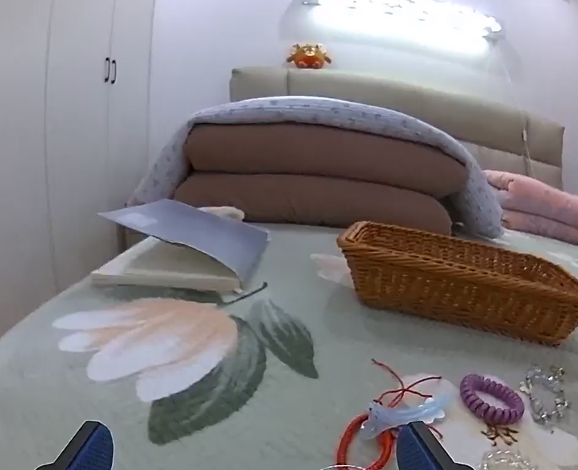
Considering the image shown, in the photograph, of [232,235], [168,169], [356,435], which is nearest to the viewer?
[356,435]

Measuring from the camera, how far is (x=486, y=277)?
0.308 metres

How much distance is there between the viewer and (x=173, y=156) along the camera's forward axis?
2.613 ft

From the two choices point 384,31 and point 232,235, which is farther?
point 384,31

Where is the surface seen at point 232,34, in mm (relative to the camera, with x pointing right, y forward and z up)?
(-291, 1967, 1175)

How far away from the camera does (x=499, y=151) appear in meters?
1.825

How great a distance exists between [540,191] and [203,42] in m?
1.858

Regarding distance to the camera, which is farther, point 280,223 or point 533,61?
point 533,61

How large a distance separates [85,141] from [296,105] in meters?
1.091

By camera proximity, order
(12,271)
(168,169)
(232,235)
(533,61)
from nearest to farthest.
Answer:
(232,235)
(168,169)
(12,271)
(533,61)

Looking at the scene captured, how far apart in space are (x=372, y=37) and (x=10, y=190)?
6.263ft

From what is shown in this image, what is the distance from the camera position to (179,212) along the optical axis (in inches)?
22.05

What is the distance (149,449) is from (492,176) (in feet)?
5.601

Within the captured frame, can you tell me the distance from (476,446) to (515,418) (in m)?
0.045

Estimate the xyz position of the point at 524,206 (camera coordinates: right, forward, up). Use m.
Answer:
(0.931, 1.306, 0.162)

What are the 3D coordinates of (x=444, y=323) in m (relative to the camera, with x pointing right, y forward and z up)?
(0.158, 0.352, -0.081)

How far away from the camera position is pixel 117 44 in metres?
1.593

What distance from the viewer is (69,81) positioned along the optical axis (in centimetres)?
125.6

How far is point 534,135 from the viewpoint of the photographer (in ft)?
5.886

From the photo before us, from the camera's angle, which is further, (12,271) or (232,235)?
(12,271)

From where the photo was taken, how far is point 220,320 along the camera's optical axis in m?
0.324

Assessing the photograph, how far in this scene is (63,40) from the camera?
1166 mm

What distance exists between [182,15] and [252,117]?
168.1cm
